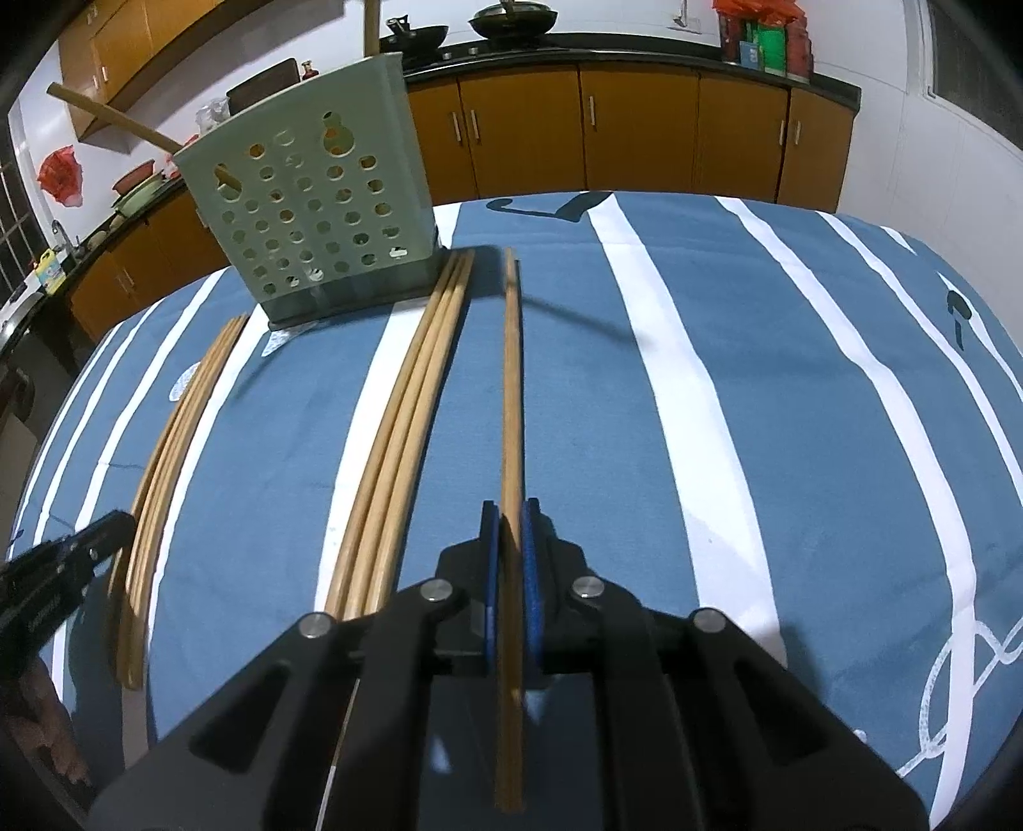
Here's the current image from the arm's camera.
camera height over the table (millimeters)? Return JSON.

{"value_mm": 127}

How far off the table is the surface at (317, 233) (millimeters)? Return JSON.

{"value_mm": 57}

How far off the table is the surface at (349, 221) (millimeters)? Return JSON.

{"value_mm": 58}

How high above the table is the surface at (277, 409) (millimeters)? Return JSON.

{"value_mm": 0}

